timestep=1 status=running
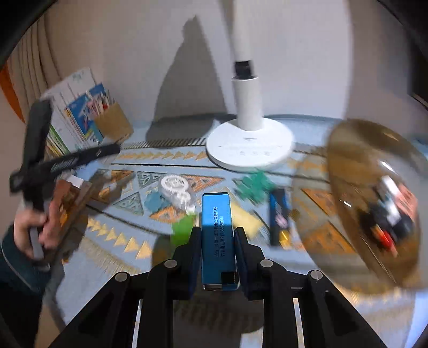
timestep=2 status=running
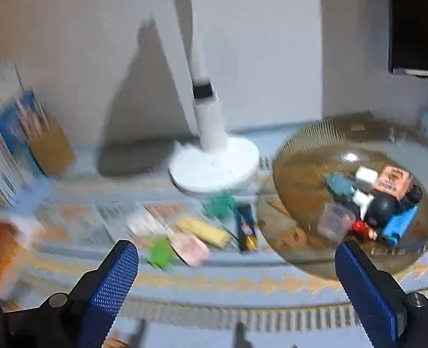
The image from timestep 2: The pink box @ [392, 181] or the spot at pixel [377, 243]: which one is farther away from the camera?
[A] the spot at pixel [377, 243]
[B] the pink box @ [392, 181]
[B] the pink box @ [392, 181]
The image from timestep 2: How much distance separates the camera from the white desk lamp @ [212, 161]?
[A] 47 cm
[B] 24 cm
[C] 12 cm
[A] 47 cm
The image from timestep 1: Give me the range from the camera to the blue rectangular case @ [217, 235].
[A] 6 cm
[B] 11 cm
[B] 11 cm
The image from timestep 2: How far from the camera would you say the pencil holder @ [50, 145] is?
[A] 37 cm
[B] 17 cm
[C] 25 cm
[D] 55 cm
[D] 55 cm
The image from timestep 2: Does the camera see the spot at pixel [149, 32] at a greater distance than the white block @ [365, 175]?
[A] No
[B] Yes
[B] Yes
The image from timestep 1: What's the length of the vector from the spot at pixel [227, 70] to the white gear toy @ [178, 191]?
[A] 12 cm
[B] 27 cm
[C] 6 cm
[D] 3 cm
[B] 27 cm
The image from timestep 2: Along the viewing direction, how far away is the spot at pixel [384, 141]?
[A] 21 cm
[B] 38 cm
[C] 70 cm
[B] 38 cm
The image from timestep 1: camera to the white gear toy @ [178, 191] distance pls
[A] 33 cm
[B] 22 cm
[B] 22 cm
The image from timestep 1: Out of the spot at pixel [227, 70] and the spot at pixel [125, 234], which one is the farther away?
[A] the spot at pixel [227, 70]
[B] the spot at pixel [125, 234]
[A] the spot at pixel [227, 70]
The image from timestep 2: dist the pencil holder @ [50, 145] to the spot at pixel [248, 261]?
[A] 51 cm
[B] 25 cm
[A] 51 cm
